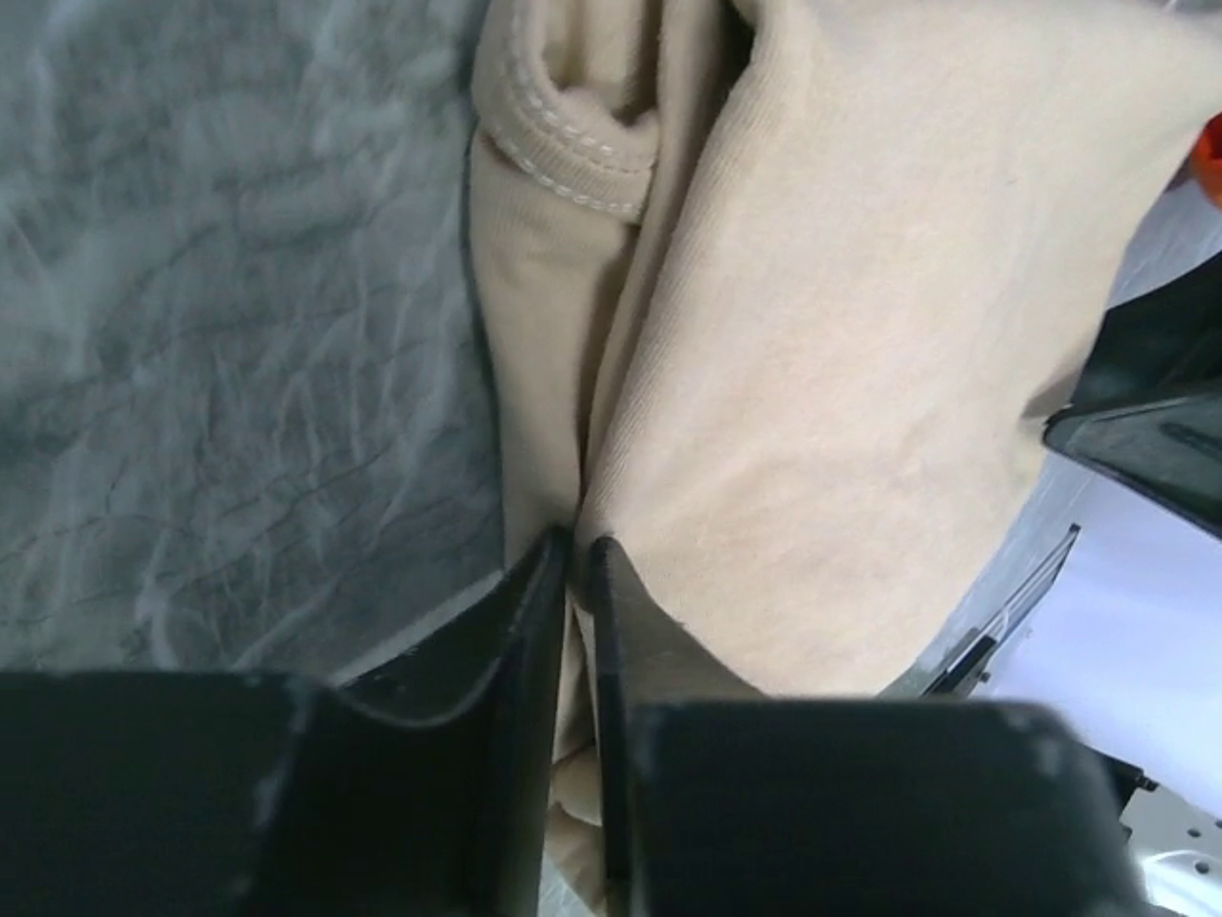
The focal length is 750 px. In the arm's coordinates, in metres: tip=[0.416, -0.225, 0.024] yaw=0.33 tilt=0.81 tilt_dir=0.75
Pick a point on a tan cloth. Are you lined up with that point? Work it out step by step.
Tan cloth: at (787, 352)
Going straight down, the gripper lands at: (545, 528)
Offset right in the image ≈ 0.048 m
Offset up in the image ≈ 0.032 m
Image right, in the arm's axes = (cos(yaw), sin(yaw)) = (cos(0.33), sin(0.33)) = (0.946, 0.324)
Image up, in the arm's axes = (-sin(yaw), cos(yaw)) = (-0.324, 0.946)
Move = offset right × image right + offset up × image up = 0.048 × (0.946, 0.324) + 0.032 × (-0.324, 0.946) = (0.035, 0.046) m
Target = tip + move = (0.416, -0.225) + (0.035, 0.046) = (0.451, -0.179) m
Length of the move = √(0.035² + 0.046²) = 0.058 m
Lined up (within 0.02 m)? 0.058 ≥ 0.02, so no
